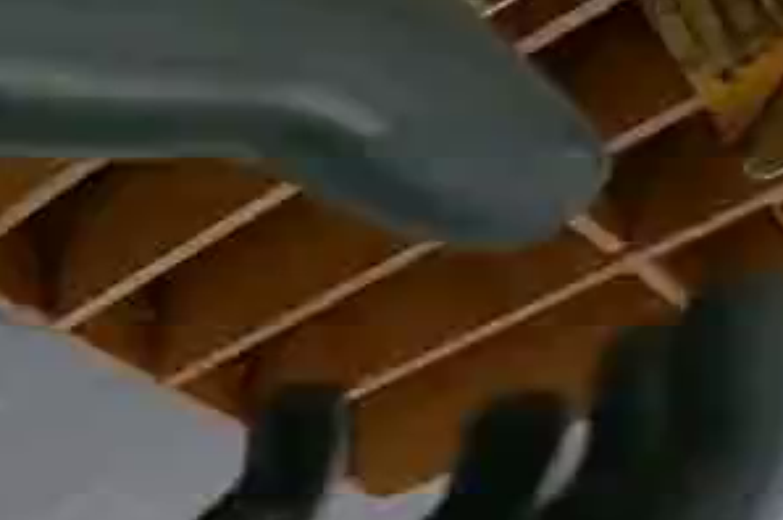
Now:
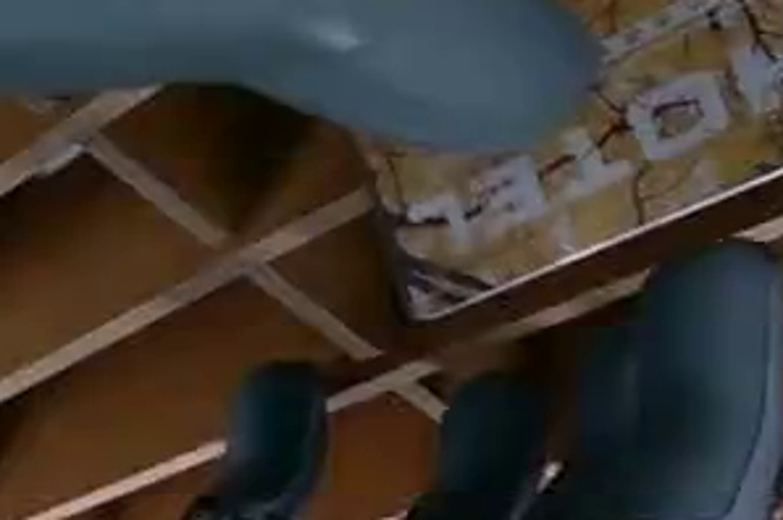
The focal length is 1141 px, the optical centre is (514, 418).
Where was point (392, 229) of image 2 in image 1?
out of view
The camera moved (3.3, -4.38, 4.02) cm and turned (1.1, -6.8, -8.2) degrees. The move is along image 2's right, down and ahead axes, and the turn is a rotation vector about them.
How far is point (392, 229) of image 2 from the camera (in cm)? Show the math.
Match in image 1: out of view, so can't triangulate
Depth by eye ≈ 13.0 cm
